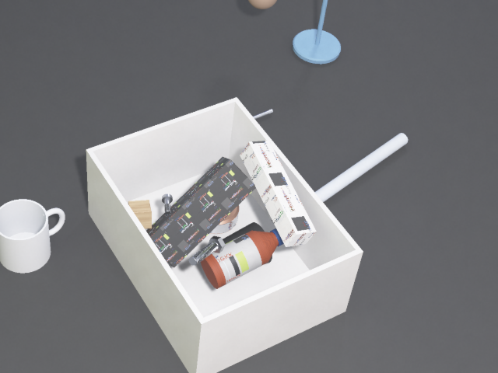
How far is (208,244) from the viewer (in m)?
1.63

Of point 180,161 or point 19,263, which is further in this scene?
point 180,161

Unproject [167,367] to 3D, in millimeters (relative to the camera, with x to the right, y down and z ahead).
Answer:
(-133, 295, 1619)

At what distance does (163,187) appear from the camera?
1.87 m

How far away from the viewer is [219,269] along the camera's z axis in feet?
5.34

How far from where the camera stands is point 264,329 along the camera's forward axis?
5.267ft

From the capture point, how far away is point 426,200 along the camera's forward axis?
6.297 feet

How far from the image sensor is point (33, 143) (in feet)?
6.30

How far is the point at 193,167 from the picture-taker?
1.88 metres

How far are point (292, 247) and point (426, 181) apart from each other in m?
0.33

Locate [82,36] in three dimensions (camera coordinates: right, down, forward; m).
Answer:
(-0.359, -0.325, 2.142)

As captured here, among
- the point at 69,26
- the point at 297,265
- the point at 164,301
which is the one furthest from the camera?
the point at 69,26

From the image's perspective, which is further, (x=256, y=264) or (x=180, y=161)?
(x=180, y=161)

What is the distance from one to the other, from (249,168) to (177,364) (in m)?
0.35

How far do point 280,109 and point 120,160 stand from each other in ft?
1.42

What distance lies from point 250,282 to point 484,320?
417 millimetres

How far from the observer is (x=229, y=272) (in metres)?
1.64
